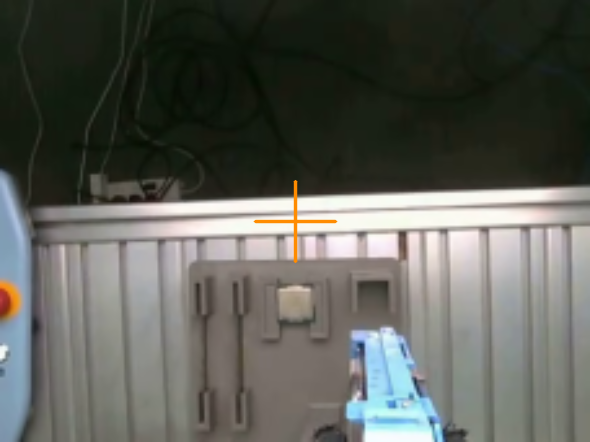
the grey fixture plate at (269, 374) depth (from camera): 0.52 m
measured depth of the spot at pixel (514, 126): 1.30 m
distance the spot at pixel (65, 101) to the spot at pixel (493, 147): 1.10 m
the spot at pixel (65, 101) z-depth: 1.46 m
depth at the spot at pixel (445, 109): 1.32 m
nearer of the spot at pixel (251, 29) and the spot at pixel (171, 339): the spot at pixel (171, 339)
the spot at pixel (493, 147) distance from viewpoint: 1.31 m
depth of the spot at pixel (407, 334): 0.50 m
